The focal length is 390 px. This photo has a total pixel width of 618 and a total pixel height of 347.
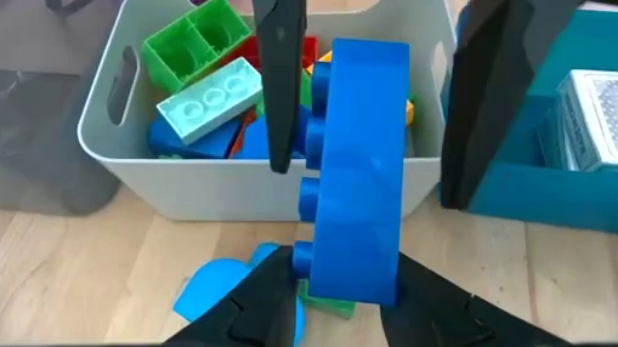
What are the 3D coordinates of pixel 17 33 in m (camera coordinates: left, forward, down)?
(0.218, 0.288, -0.105)

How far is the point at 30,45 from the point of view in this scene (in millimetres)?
298

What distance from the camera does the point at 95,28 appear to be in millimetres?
277

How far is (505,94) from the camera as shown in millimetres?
99

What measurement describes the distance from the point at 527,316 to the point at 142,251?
23.0 centimetres

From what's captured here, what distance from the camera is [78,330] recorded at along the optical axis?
21.7 centimetres

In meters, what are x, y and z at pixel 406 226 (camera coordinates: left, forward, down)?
(-0.061, 0.249, 0.033)

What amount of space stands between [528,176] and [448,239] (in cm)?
6.3

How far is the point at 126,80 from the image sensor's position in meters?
0.236

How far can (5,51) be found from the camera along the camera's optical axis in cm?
30.6

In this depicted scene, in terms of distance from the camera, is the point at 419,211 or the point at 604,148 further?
the point at 419,211

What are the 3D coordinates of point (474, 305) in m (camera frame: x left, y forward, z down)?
(-0.029, 0.070, 0.023)

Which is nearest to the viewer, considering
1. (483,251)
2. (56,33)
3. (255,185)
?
(255,185)

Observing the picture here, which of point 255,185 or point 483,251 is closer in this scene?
point 255,185

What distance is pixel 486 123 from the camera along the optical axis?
0.328 feet

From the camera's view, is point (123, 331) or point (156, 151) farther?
point (156, 151)

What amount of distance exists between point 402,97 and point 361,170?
0.85 inches

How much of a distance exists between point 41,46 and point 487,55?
1.065ft

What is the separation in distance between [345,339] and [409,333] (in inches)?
5.83

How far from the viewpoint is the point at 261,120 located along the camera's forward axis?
215 mm

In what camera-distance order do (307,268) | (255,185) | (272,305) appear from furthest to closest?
(255,185)
(307,268)
(272,305)

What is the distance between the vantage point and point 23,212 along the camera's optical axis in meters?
0.256

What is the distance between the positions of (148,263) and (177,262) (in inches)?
0.72
